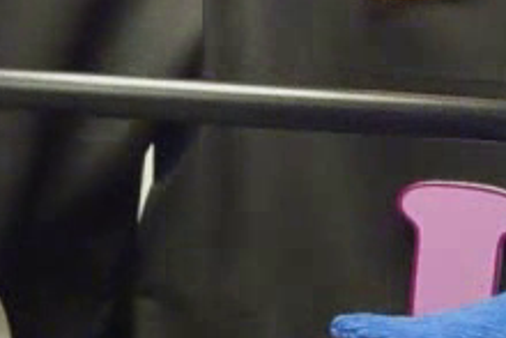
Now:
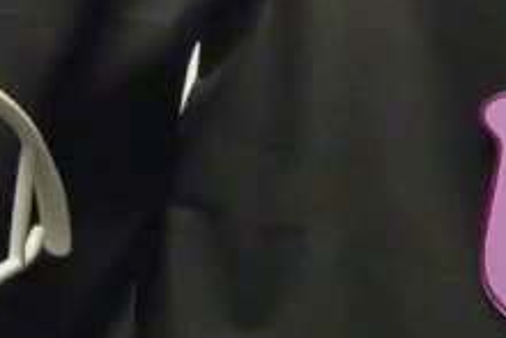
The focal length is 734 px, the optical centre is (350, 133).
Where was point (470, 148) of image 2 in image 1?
[392, 235]
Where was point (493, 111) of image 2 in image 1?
[408, 201]
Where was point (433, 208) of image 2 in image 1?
[364, 288]
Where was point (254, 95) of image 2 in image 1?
[199, 202]
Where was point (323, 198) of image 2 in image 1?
[266, 284]
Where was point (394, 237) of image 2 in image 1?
[330, 316]
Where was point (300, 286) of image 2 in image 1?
out of view
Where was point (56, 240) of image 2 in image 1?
out of view
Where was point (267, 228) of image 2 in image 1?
[221, 312]
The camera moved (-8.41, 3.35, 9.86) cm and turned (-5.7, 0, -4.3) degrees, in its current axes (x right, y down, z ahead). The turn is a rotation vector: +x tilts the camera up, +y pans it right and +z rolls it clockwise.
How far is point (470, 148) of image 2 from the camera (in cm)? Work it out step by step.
Match in image 1: (392, 235)
Lens distortion: too large to triangulate
Depth by eye ≈ 73.9 cm
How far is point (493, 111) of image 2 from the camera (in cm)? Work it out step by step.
Match in image 1: (408, 201)
Lens distortion: too large to triangulate
Depth by eye ≈ 73.8 cm
